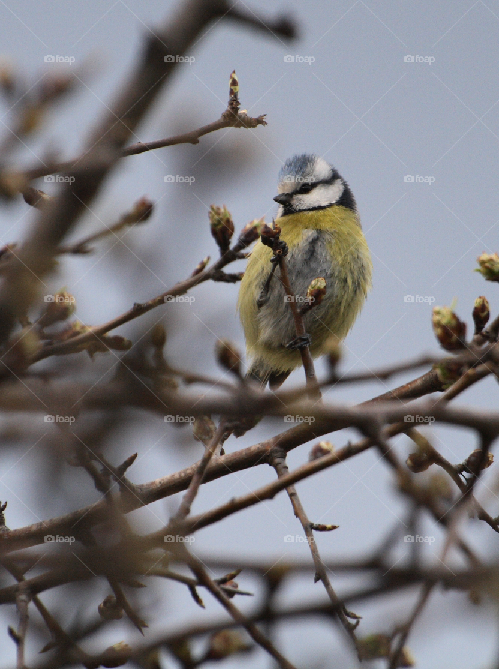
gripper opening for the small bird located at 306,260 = 1.8 inches
